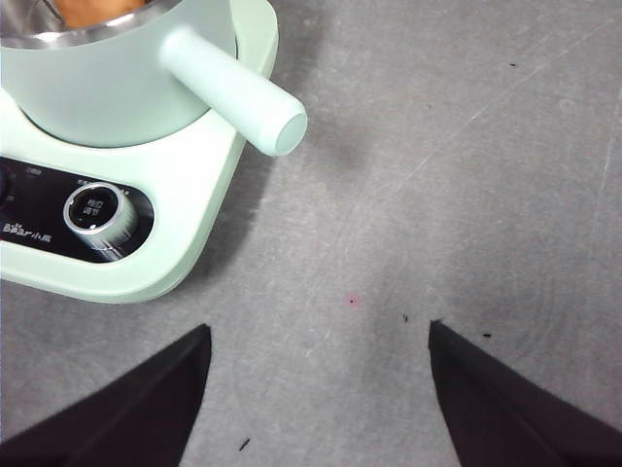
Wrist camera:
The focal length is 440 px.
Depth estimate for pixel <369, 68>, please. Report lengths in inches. 15.4 in
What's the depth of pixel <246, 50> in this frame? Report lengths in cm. 32.1 cm
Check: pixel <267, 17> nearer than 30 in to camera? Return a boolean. true
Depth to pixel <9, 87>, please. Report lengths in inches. 9.9 in
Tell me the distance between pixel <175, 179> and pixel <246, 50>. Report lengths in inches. 4.6 in
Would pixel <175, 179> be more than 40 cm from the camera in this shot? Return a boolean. false
